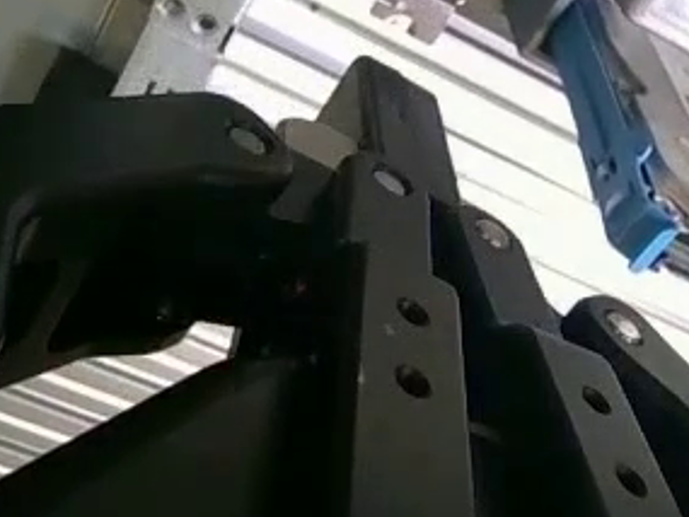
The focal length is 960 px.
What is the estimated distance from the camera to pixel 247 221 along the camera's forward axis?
11.0 centimetres

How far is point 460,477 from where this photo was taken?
7.6 centimetres

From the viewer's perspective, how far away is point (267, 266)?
4.48 inches

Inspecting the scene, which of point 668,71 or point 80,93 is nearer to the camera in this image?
point 80,93

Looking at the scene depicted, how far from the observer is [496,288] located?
11.2 cm

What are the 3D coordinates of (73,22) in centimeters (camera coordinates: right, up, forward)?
(-5.9, 5.1, 20.4)

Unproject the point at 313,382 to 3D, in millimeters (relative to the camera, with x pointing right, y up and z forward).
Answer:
(-3, -11, 89)

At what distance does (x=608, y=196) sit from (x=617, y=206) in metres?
0.011

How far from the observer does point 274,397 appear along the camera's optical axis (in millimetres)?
86

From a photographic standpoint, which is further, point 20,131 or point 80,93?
point 80,93

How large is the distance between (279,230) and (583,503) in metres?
0.047

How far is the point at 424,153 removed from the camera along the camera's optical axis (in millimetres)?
134

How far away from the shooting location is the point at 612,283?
1.481 feet

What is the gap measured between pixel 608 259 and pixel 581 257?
13 mm

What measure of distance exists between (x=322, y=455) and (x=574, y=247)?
38.0 cm

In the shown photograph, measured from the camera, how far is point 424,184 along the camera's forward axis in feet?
0.412

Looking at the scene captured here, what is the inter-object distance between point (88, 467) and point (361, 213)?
0.152ft

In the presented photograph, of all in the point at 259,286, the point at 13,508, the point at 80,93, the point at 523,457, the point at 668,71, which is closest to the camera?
the point at 13,508

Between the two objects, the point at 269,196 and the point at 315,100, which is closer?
the point at 269,196

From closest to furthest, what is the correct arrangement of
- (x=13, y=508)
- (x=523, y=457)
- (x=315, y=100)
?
1. (x=13, y=508)
2. (x=523, y=457)
3. (x=315, y=100)

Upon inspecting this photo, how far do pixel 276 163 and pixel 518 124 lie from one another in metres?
0.302

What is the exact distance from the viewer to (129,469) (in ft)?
0.235

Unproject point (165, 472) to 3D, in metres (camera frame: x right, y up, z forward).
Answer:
(-0.013, -0.016, 0.073)
